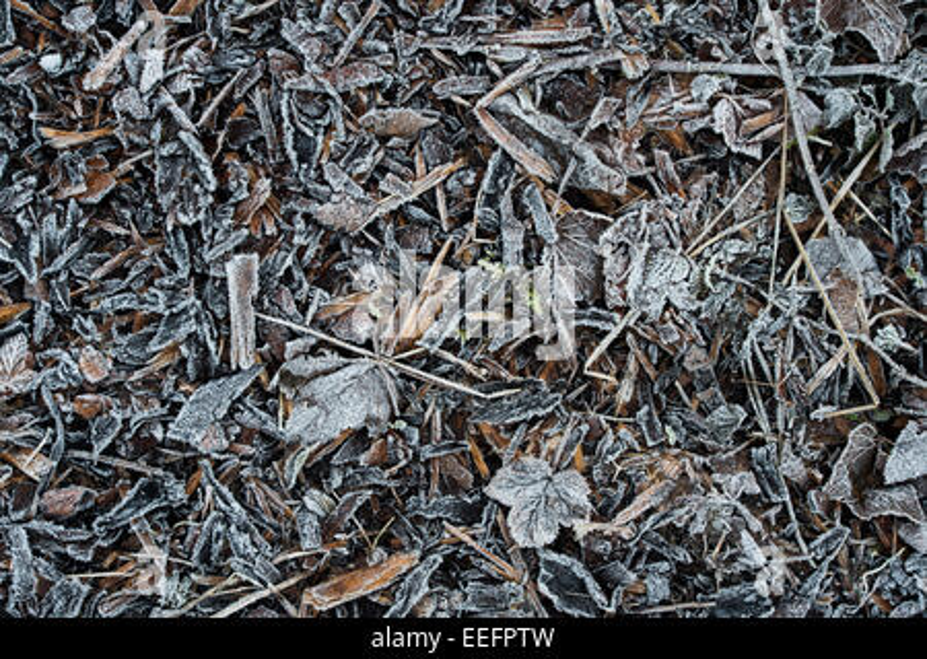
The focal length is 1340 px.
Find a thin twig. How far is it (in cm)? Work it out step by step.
Location: (386, 359)
Edge pixels: (256, 314), (516, 392)
Span in the image = sqrt((516 - 256)**2 + (392 - 314)**2) = 271 px
Real span ~ 13.0 cm
Depth = focal length * real span / span in the image = 1340 * 13.0 / 271 = 64.3 cm
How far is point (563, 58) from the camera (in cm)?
64.7
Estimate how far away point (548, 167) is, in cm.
64.6
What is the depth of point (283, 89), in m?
0.641
